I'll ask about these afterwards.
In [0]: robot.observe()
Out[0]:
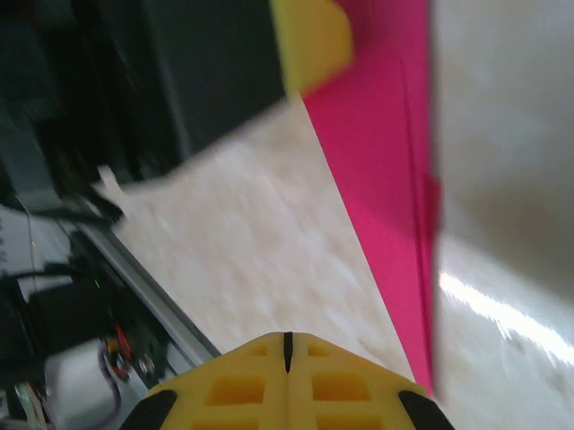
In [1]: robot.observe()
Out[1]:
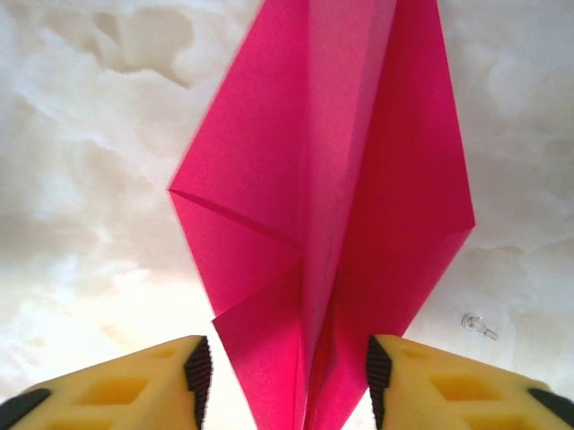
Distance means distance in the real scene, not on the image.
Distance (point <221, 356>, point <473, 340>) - 96 mm
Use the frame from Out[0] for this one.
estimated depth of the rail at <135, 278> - 317 mm
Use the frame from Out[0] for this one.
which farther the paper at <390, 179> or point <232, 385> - the paper at <390, 179>
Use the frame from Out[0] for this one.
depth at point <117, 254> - 337 mm
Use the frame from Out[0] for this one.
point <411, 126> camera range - 127 mm
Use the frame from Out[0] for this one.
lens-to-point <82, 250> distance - 378 mm
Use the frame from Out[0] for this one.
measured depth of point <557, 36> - 96 mm
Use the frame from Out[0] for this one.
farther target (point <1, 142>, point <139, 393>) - point <139, 393>
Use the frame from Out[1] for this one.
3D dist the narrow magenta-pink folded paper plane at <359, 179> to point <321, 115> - 26 mm
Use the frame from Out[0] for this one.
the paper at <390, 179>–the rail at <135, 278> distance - 261 mm
